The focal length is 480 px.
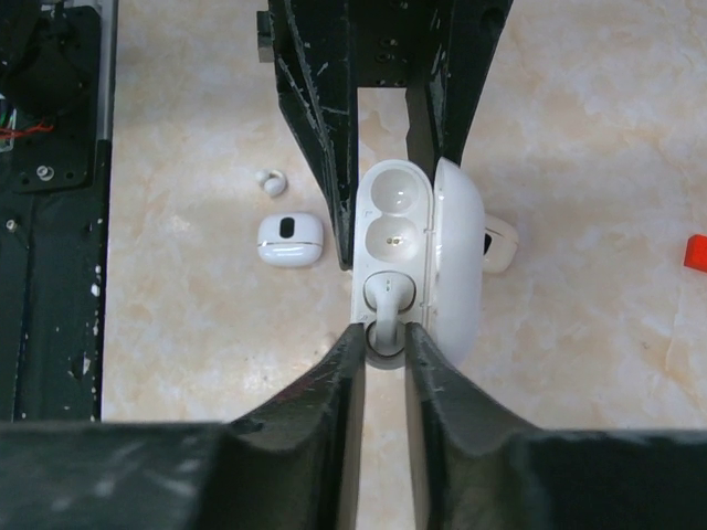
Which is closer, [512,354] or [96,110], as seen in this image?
[512,354]

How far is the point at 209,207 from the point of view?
17.24 inches

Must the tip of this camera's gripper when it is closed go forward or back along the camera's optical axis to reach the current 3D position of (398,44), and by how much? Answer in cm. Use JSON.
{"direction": "forward", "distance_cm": 2.5}

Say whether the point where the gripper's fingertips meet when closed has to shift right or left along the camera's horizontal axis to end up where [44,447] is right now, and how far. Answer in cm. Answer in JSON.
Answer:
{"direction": "left", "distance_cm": 3.2}

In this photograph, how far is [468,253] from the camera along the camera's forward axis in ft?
0.437

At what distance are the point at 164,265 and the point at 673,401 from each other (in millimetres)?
430

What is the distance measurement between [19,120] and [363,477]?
44.6 cm

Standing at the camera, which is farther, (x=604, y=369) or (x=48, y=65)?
(x=48, y=65)

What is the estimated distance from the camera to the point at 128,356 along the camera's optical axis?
0.409 metres

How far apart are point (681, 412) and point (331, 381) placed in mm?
364

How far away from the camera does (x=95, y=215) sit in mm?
448

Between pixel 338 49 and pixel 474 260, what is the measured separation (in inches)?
2.78

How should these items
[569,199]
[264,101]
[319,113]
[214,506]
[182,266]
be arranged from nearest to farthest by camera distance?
[214,506], [319,113], [569,199], [182,266], [264,101]

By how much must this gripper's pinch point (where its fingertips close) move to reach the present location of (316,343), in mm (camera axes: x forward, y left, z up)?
(243, 39, -43)

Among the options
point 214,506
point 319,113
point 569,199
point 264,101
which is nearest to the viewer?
point 214,506

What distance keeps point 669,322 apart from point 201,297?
0.385 m

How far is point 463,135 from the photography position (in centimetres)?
14.9

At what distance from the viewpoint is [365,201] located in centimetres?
14.8

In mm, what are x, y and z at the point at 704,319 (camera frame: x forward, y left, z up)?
(356, -282, -44)

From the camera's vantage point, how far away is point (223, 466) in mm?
41

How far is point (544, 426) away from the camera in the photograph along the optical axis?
13.86 inches

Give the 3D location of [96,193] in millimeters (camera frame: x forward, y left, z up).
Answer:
(454, 231, 64)

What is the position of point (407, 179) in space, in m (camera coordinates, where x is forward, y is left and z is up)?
(0.147, -0.017, 0.026)

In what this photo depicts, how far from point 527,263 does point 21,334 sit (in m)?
0.425

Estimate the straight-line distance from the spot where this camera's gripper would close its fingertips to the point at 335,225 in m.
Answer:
0.041

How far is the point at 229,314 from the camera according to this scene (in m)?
0.408

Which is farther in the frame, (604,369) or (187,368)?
(187,368)
